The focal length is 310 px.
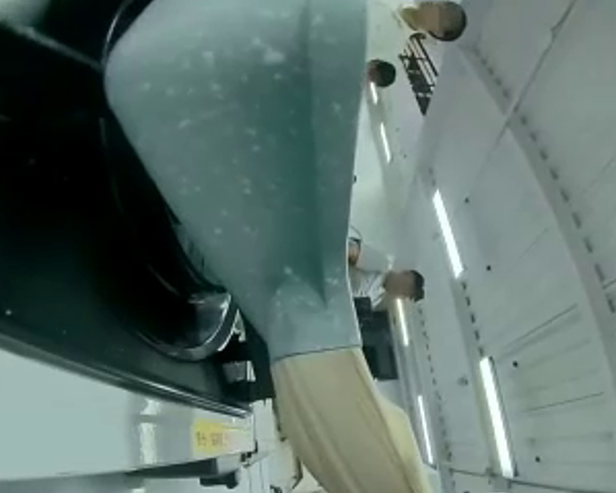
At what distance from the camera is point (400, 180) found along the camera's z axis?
5.083 m

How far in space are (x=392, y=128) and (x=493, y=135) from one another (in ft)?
9.358

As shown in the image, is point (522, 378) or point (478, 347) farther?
point (478, 347)

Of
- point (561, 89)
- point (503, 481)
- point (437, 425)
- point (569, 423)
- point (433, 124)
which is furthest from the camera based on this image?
point (433, 124)

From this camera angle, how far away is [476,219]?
3501 mm

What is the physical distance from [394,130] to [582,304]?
4736 mm

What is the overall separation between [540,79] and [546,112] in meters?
0.343

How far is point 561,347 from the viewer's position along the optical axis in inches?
76.79

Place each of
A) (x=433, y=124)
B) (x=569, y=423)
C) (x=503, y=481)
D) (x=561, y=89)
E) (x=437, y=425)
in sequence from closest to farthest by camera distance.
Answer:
(x=569, y=423) → (x=561, y=89) → (x=503, y=481) → (x=437, y=425) → (x=433, y=124)

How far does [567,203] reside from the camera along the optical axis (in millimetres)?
2022

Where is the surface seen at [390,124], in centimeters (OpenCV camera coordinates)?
(142.0, -230.5, 578.3)

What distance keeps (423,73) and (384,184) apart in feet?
10.373

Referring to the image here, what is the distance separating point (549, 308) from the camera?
2.167m

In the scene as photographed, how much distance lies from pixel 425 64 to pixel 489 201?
486.1cm

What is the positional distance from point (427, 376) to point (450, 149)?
3371mm

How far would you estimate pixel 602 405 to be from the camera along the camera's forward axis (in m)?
1.396

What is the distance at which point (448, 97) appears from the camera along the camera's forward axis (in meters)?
4.020

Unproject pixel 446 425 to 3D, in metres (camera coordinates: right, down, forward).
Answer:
(2.000, 2.617, 3.765)

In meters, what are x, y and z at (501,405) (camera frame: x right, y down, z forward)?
(1.799, 1.426, 2.268)

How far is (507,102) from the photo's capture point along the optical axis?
2809 mm

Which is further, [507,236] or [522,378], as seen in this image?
[507,236]

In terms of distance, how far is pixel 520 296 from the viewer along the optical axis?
2.605m

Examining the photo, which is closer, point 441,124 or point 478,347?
point 478,347
